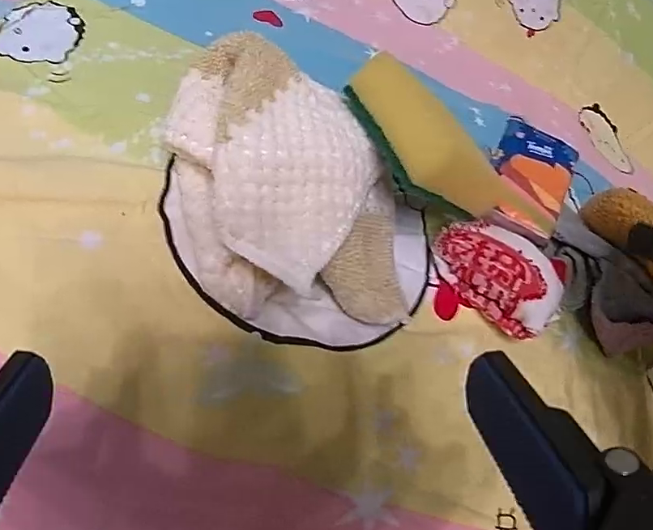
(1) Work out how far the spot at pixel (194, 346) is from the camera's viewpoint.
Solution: 186 mm
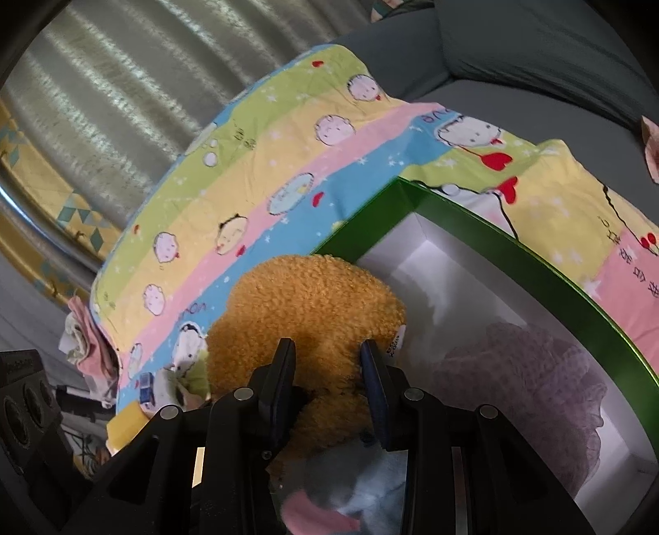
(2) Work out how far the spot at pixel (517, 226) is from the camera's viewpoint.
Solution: 175 mm
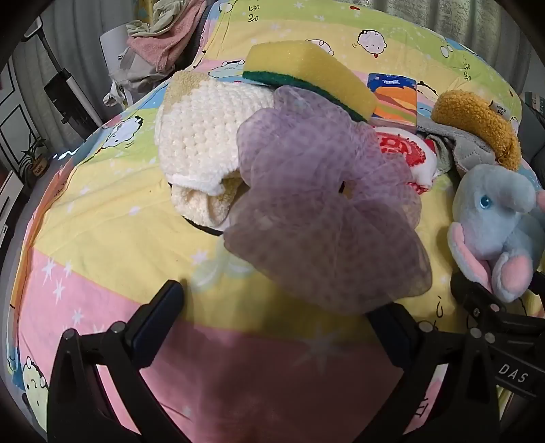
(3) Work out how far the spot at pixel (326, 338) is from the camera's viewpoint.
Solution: 83 mm
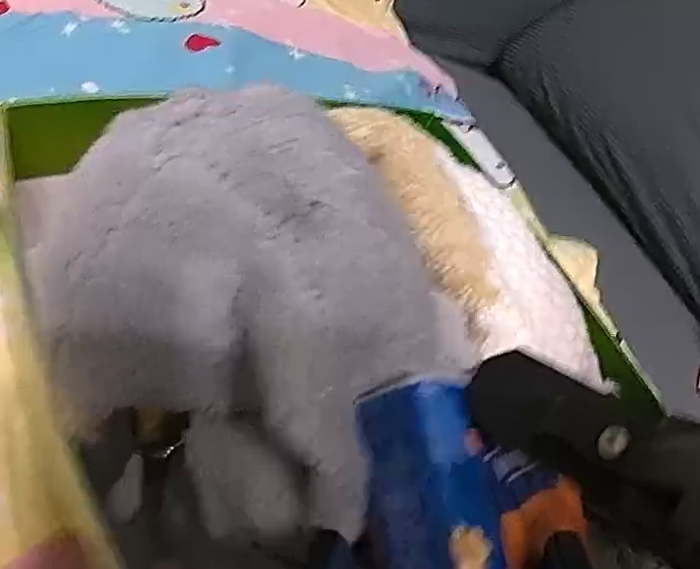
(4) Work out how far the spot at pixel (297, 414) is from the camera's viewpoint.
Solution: 105 mm
